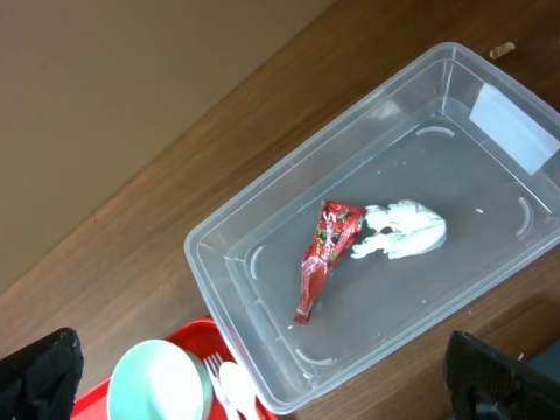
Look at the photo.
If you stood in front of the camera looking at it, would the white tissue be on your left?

yes

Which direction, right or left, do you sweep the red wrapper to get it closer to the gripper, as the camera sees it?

left

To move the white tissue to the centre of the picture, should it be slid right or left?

left

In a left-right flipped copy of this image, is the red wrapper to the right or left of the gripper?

left

